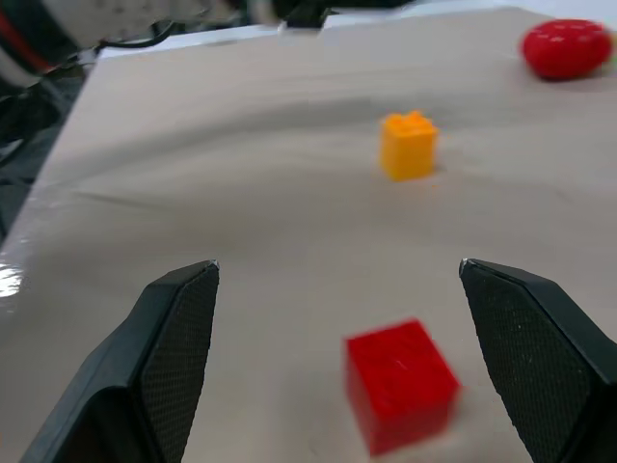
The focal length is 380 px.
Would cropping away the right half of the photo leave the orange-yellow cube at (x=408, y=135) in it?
No
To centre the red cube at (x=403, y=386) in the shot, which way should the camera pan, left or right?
Right
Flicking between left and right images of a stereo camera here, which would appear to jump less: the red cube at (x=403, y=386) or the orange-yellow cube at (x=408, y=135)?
The orange-yellow cube
